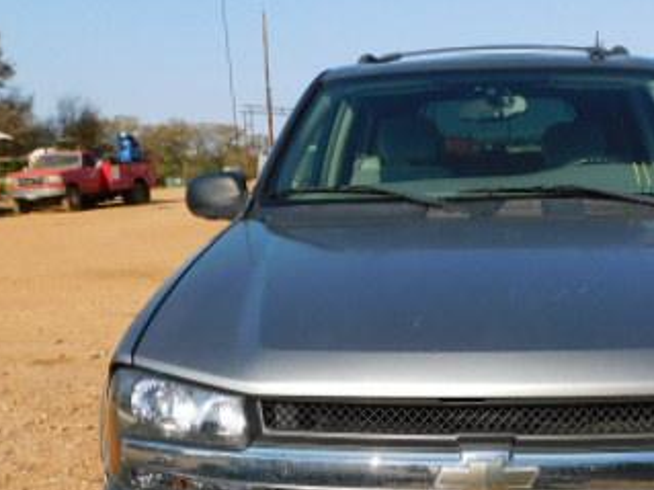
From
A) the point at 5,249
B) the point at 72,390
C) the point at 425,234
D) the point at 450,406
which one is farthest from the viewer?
the point at 5,249

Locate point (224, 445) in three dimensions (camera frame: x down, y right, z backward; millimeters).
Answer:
(404, -205, -1722)

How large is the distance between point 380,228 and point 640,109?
3.86 feet

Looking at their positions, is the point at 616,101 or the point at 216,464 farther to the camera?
the point at 616,101

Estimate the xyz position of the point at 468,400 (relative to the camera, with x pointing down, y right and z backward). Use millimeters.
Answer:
(294, 267, -1583)

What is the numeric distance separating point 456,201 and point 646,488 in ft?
4.15

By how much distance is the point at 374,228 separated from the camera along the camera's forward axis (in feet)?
7.91

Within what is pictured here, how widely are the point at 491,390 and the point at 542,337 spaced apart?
17cm

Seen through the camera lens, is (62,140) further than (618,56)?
Yes

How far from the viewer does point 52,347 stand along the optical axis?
6707 millimetres

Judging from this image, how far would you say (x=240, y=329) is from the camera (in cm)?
187

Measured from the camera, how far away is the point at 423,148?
2.98m

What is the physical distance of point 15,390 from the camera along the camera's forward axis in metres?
5.43

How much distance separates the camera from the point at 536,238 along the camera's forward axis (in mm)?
2185

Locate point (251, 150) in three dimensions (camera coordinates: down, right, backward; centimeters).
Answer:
(-513, -408, -4908)

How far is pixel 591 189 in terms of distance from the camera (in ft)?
8.33

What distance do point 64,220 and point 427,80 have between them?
67.3 feet

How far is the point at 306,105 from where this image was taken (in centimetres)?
320

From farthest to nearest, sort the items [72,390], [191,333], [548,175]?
1. [72,390]
2. [548,175]
3. [191,333]

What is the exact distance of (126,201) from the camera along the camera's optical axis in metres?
28.8

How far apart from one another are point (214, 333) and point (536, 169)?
137 cm

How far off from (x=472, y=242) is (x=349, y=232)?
0.38 metres
